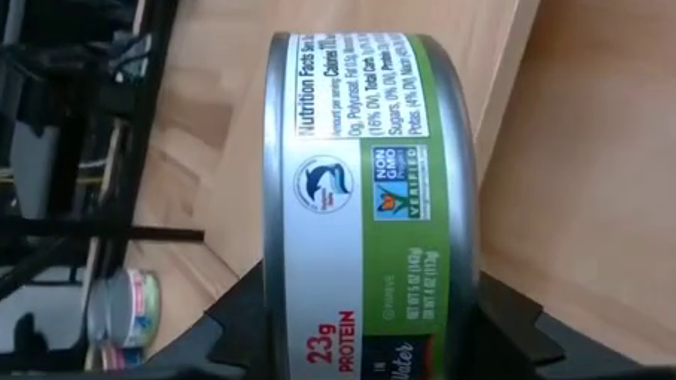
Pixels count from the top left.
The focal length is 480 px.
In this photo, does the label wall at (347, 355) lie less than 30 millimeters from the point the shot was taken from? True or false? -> false
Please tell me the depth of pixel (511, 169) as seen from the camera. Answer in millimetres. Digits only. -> 218
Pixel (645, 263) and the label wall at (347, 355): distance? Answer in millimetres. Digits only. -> 142
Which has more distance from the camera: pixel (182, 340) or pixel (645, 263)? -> pixel (645, 263)
